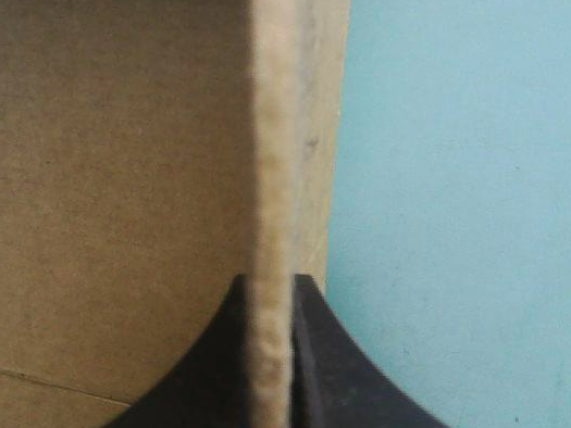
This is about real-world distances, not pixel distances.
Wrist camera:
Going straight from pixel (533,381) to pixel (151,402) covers 34.8 cm.
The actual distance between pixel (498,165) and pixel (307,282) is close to 33.1 cm.
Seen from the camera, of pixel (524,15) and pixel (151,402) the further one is pixel (524,15).
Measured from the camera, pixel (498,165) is 40.4 cm away.
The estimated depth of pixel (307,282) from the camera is 11.6 cm.
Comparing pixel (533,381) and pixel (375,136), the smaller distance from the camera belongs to pixel (533,381).
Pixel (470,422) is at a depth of 36.0 cm.
